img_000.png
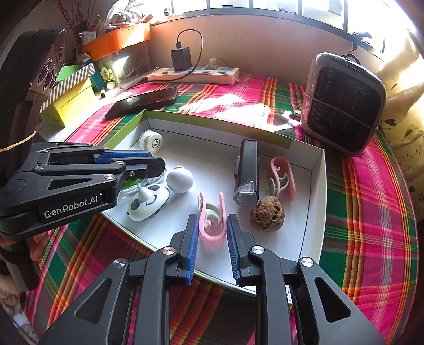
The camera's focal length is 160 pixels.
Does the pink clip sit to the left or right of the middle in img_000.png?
right
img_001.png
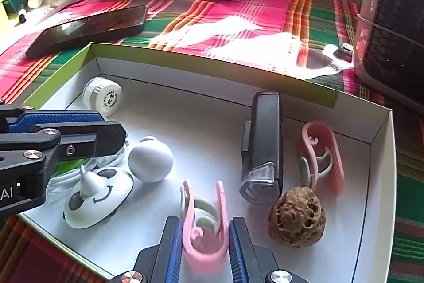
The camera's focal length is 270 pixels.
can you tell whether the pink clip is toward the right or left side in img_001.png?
right
